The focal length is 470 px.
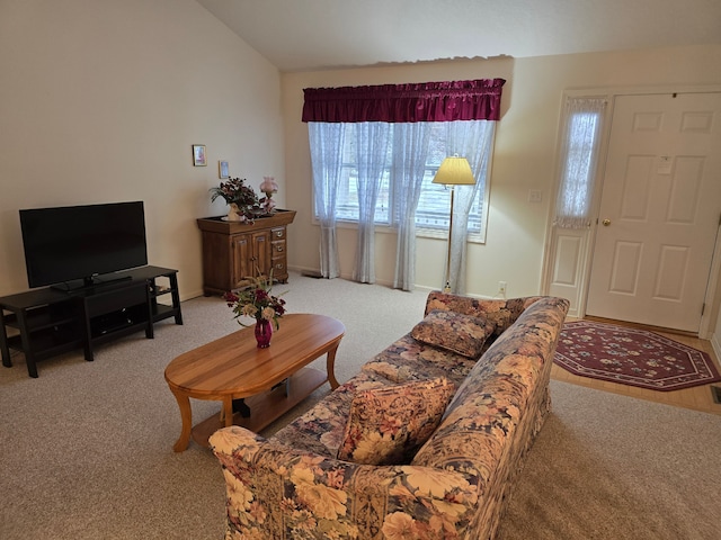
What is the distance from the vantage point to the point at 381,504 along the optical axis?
1151 millimetres

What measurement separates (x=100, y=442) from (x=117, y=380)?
749mm

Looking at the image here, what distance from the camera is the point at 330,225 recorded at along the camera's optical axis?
19.2 ft

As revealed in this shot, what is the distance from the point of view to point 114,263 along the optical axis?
385 cm

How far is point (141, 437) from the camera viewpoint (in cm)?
255

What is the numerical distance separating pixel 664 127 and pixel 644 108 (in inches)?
9.2

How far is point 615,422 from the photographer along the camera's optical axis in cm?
280

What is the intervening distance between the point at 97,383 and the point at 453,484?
9.46 ft

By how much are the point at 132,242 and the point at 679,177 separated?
4.79 meters

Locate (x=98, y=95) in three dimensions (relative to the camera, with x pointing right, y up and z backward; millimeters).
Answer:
(-2194, 1468, -3902)

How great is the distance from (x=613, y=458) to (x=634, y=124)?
3.07m

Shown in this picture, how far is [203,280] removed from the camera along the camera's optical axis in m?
5.14

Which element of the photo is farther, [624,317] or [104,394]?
[624,317]

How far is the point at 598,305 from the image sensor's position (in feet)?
15.1

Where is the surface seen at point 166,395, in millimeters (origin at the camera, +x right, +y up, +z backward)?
(-1248, -807, -2992)

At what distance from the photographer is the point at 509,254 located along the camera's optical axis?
4.91 m

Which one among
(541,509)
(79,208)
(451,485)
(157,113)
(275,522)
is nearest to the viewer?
(451,485)

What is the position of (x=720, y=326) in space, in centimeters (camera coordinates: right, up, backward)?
(301, -48, -390)

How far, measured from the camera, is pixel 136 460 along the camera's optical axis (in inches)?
92.9

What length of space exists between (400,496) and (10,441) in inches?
95.2

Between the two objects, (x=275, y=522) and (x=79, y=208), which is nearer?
(x=275, y=522)

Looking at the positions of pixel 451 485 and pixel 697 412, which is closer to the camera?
pixel 451 485

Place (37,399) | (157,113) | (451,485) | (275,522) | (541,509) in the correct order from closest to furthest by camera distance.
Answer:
1. (451,485)
2. (275,522)
3. (541,509)
4. (37,399)
5. (157,113)
